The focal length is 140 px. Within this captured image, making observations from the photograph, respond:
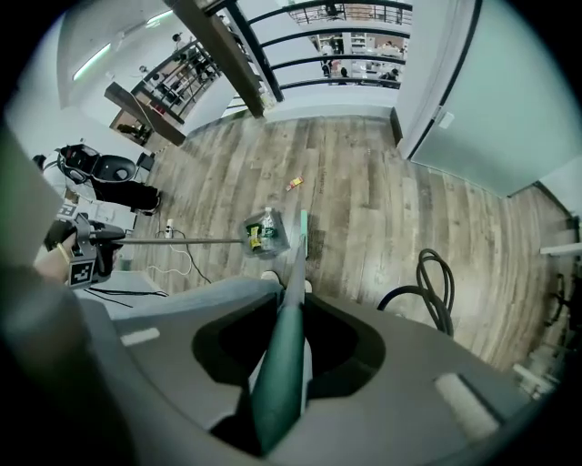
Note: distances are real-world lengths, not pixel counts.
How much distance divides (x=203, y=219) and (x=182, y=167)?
3.241 feet

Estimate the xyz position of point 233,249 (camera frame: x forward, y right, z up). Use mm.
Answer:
(924, -410, -153)

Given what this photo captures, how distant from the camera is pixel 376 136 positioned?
770 millimetres

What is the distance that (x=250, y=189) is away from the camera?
97.2cm

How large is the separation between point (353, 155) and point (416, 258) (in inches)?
28.50

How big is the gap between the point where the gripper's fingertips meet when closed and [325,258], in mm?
672

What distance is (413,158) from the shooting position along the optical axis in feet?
2.139

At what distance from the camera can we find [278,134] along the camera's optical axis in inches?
39.54

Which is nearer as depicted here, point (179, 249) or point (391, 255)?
point (391, 255)

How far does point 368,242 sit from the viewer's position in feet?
2.256

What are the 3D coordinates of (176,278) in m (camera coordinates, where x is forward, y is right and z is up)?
(1.080, -1.122, -0.499)

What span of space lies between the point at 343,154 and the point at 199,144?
1668 mm

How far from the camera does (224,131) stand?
1254 mm

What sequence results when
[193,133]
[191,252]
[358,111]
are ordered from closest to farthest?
[358,111] < [191,252] < [193,133]

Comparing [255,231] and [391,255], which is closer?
[391,255]

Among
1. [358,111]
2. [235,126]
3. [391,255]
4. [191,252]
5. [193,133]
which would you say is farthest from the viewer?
[193,133]

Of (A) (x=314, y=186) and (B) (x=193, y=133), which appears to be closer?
(A) (x=314, y=186)

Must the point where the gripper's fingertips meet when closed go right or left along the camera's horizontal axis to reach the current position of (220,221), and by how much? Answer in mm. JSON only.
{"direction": "left", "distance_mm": 544}

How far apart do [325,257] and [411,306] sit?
0.575 m

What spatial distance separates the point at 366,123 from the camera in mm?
806

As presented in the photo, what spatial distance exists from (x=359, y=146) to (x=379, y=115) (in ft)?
1.255

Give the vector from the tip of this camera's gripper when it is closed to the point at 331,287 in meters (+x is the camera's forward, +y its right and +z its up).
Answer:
(0.596, 0.224, -0.268)

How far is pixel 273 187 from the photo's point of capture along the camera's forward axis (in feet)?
3.011

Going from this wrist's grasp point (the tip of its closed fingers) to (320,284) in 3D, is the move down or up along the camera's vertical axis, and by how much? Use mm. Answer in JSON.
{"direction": "down", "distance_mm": 257}

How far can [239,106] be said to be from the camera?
2.493m

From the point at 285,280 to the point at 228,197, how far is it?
2.505 ft

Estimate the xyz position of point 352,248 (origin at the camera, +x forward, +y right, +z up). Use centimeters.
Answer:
(70.7, 32.9, -11.3)
